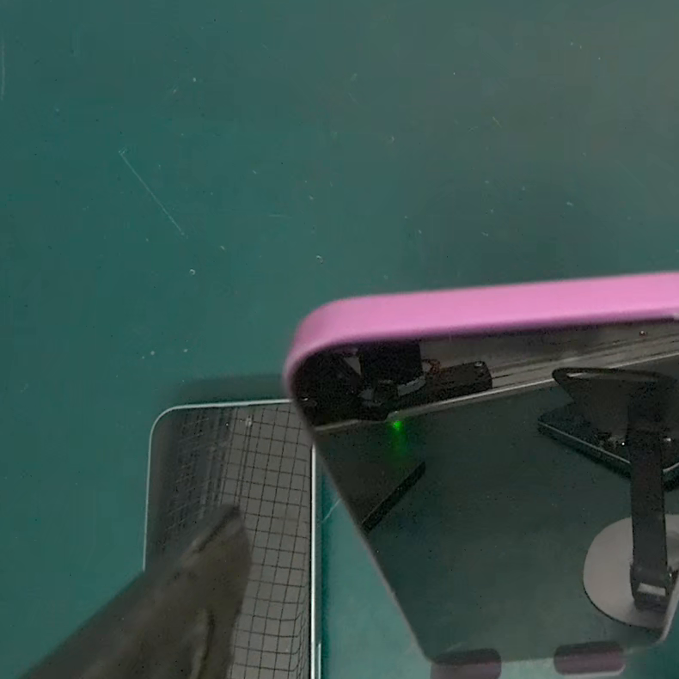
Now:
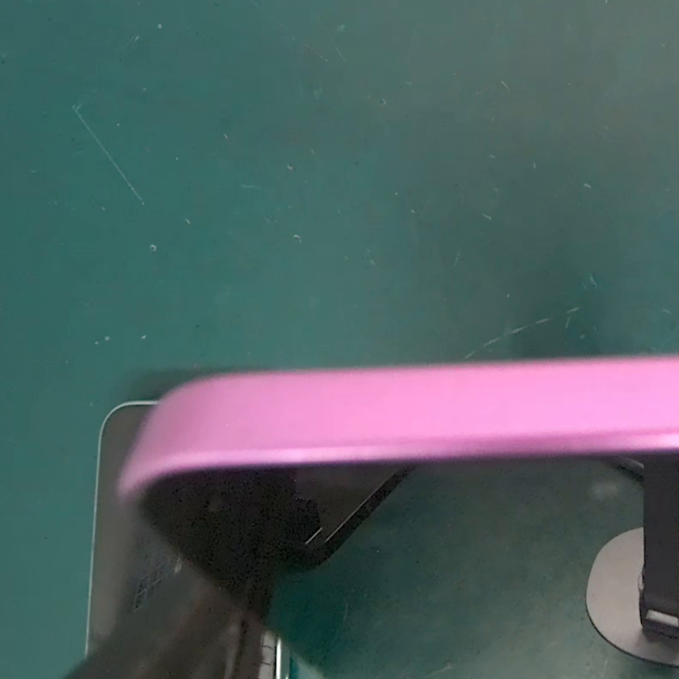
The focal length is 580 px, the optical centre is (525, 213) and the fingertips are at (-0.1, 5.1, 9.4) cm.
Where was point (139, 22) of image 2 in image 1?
[175, 77]
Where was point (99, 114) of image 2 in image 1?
[141, 158]
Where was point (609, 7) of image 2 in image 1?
[581, 51]
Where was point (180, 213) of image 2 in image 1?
[215, 241]
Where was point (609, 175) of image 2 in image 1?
[587, 194]
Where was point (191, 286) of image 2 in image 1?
[226, 304]
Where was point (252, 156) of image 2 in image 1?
[277, 190]
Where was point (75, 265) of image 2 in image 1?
[122, 289]
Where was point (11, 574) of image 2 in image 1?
[69, 562]
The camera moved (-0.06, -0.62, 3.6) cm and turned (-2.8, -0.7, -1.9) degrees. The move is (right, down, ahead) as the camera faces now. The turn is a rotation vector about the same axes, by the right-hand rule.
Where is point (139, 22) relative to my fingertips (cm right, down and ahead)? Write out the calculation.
Match in image 1: (175, 77)
Lens distortion: small
Without the rotation = (175, 77) rotated by (2.8, 0.7, 1.9) degrees = (185, 36)
Disparity in x = 185 - 139 = 46 px
Pixels from centre = 185 - 525 = -340 px
Depth = (focal length * move right - pixels from centre * move ahead) / disparity = (580 * (-0.06) - (-340) * 3.6) / 46 = (-34.8 - (-1224)) / 46 = 1189.2 / 46 = 25.9 cm
Right of the camera: about -17.3 cm
Down from the camera: about -8.0 cm
From the fingertips = (right, down, depth) - fingertips = (-17.3, -8.0, 25.9) - (-0.1, 5.1, 9.4) = (-17.2, -13.1, 16.5) cm
If I closed now, would that point be between the fingertips? no
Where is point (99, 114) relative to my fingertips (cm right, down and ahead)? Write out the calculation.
Match in image 1: (141, 158)
Lens distortion: small
Without the rotation = (141, 158) rotated by (2.8, 0.7, 1.9) degrees = (151, 117)
Disparity in x = 151 - 99 = 52 px
Pixels from centre = 151 - 525 = -374 px
Depth = (focal length * move right - pixels from centre * move ahead) / disparity = (580 * (-0.06) - (-374) * 3.6) / 52 = (-34.8 - (-1346.4)) / 52 = 1311.6 / 52 = 25.2 cm
Right of the camera: about -18.6 cm
Down from the camera: about -4.0 cm
From the fingertips = (right, down, depth) - fingertips = (-18.6, -4.0, 25.2) - (-0.1, 5.1, 9.4) = (-18.5, -9.1, 15.8) cm
If I closed now, would that point be between the fingertips? no
